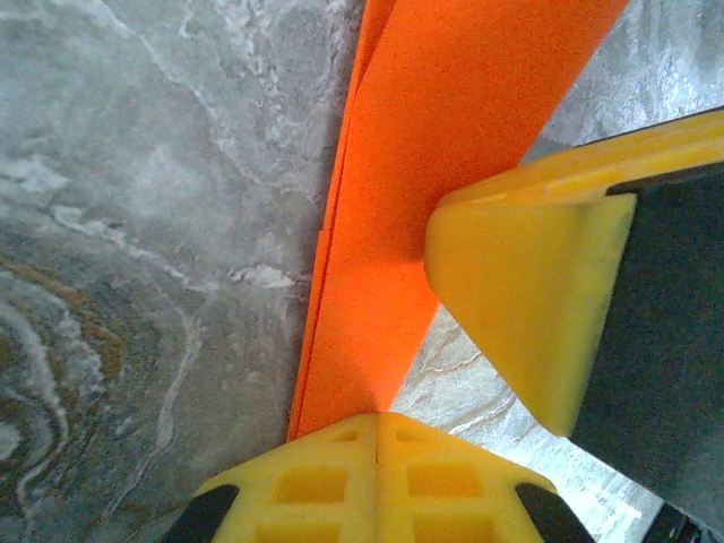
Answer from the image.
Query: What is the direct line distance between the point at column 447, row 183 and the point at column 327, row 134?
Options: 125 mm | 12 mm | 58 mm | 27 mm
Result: 27 mm
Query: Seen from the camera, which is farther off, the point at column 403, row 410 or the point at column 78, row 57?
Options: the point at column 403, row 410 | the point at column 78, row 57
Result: the point at column 403, row 410
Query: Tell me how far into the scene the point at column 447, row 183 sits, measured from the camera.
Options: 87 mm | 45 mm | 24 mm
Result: 87 mm
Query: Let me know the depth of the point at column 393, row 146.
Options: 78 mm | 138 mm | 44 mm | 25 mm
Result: 78 mm
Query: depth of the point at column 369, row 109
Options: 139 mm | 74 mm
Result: 74 mm
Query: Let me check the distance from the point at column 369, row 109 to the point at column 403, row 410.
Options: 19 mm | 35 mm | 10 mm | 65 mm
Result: 65 mm
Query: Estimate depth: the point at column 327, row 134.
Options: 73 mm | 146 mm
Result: 73 mm
